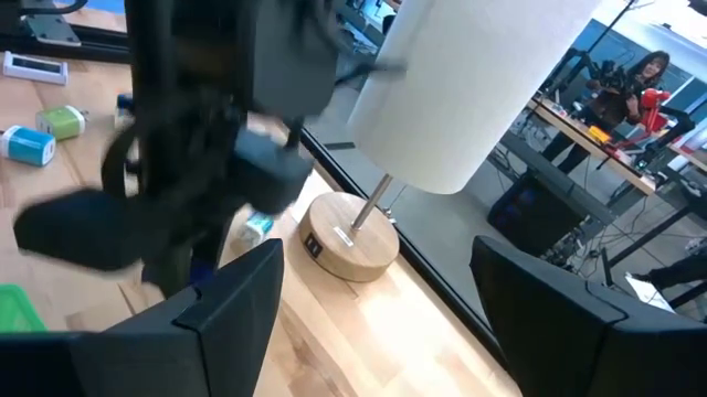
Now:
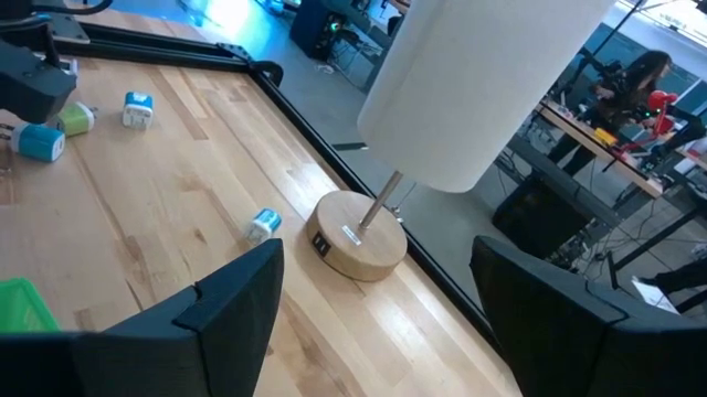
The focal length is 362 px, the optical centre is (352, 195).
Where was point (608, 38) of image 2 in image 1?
[602, 35]
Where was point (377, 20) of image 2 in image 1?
[372, 18]
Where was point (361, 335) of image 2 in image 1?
[353, 336]
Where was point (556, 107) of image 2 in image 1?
[550, 105]
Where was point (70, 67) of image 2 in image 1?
[60, 70]
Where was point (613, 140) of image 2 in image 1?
[607, 138]
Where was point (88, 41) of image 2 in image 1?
[80, 43]
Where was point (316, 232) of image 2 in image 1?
[308, 233]
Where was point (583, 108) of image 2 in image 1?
[578, 106]
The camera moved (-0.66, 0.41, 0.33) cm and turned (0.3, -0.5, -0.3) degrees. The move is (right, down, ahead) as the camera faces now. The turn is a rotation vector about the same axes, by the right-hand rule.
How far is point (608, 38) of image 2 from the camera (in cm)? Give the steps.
Same point in image 1: (602, 35)
Lens distortion: small
Without the rotation = (602, 35) rotated by (-0.3, 0.5, 0.3) degrees = (607, 38)
Shift in x = 607 - 608 = -1 px, too small to triangulate
Depth by eye ≈ 347.1 cm
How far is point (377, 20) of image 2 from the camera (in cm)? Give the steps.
Same point in image 1: (372, 18)
Lens distortion: small
Without the rotation = (372, 18) rotated by (-0.3, 0.5, 0.3) degrees = (376, 20)
Shift in x = 376 - 377 = -1 px, too small to triangulate
Depth by eye ≈ 347.8 cm
